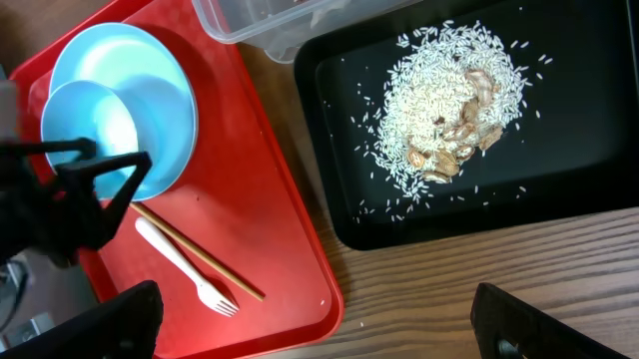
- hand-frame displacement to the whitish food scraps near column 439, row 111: Right 0.105 metres, up 0.008 metres, forward 0.207 metres.
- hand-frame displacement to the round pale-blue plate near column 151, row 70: Left 0.175 metres, up 0.035 metres, forward 0.280 metres.
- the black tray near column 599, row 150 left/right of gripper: Right.
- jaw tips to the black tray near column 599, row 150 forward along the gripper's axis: 0.177 metres.
